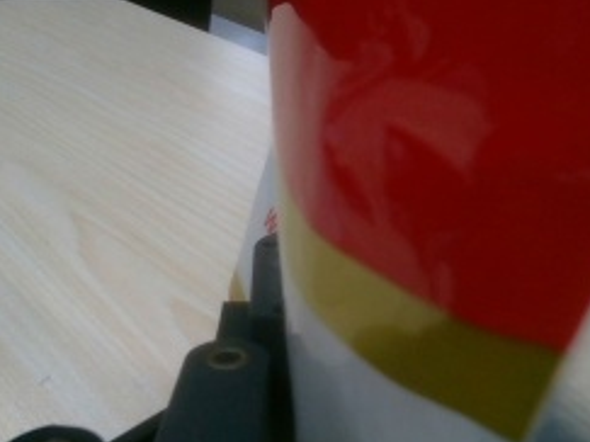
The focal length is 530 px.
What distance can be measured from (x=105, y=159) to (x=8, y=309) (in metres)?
0.146

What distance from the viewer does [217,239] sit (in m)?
0.280

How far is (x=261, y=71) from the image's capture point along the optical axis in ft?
1.768

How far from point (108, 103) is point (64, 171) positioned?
11.4cm

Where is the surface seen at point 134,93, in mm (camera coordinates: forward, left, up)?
(439, 134, 106)

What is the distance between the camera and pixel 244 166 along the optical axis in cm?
35.7

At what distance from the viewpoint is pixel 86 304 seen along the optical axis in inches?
8.74

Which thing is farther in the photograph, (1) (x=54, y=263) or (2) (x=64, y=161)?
(2) (x=64, y=161)

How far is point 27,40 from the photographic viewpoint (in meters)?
0.514

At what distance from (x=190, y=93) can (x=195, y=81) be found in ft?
0.103

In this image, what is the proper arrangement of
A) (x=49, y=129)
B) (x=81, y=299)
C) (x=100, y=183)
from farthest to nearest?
(x=49, y=129), (x=100, y=183), (x=81, y=299)

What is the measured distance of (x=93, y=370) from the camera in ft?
0.633

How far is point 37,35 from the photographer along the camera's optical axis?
53.3 centimetres

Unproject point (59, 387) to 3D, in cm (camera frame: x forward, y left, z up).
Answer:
(18.3, 8.4, -6.0)

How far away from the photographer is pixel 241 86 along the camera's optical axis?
496 mm

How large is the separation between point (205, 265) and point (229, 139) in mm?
156

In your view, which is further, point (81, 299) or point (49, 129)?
point (49, 129)

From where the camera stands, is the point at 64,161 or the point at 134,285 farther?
the point at 64,161

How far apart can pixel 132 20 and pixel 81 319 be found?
20.21 inches

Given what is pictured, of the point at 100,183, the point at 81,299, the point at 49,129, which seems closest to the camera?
the point at 81,299

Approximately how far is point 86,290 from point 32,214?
0.071m

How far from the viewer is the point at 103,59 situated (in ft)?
1.632

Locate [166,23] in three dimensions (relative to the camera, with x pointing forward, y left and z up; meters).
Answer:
(0.647, 0.158, 0.242)
